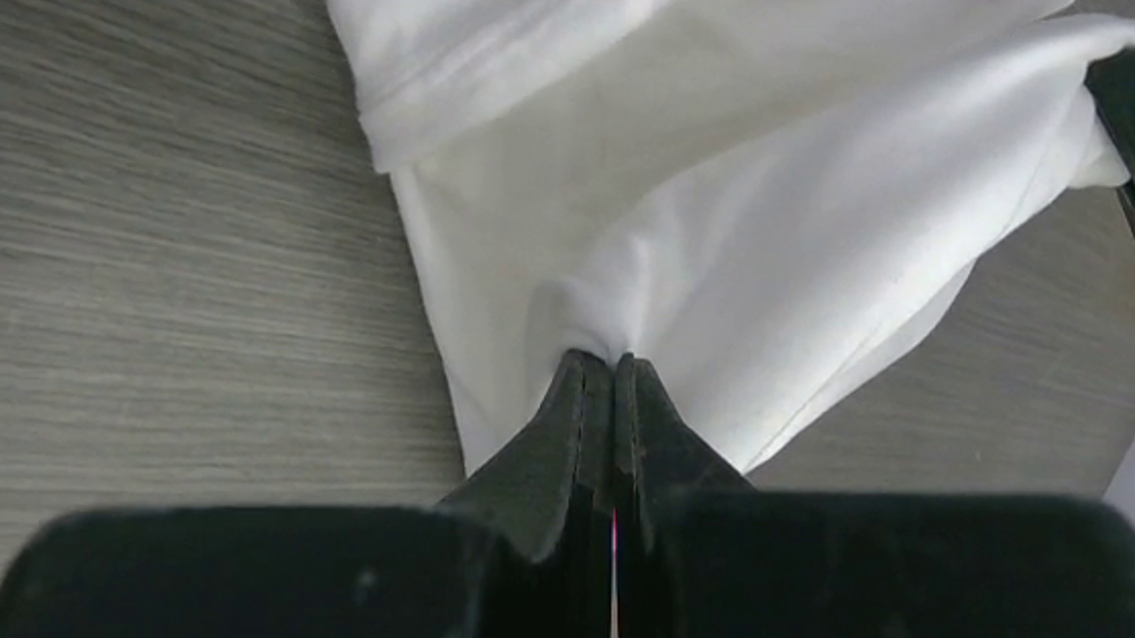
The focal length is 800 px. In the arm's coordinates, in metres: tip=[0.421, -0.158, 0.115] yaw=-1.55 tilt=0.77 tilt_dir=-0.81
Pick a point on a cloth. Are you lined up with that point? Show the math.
Cloth: at (740, 168)
Where the gripper would land if it went straight down: (416, 234)
Gap right in the picture ≈ 0.042 m
Gap up in the picture ≈ 0.029 m
Picture right, in the arm's axes = (cos(yaw), sin(yaw)) = (cos(-1.55), sin(-1.55)) = (0.021, -1.000)
Picture up, in the arm's axes = (-sin(yaw), cos(yaw)) = (1.000, 0.021)
Move = gap right × picture right + gap up × picture up = 0.042 × (0.021, -1.000) + 0.029 × (1.000, 0.021) = (0.030, -0.041) m
New position = tip + move = (0.421, -0.158) + (0.030, -0.041) = (0.451, -0.199) m
Distance to move = √(0.030² + (-0.041)²) = 0.051 m
Lined up (within 0.02 m)? 0.051 ≥ 0.02, so no
